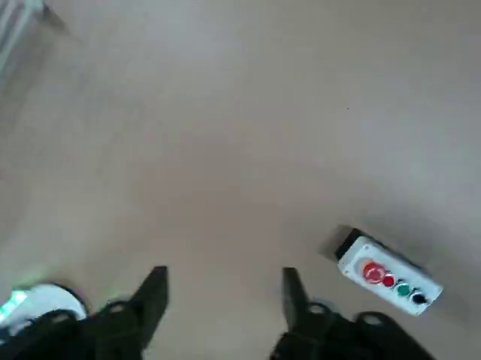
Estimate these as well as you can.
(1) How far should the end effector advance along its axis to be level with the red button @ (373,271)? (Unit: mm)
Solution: Looks like 323 mm.
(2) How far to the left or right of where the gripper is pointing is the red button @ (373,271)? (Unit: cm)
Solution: It comes to 22 cm right.
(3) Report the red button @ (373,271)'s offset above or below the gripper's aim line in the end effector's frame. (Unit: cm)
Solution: Shift 14 cm down.
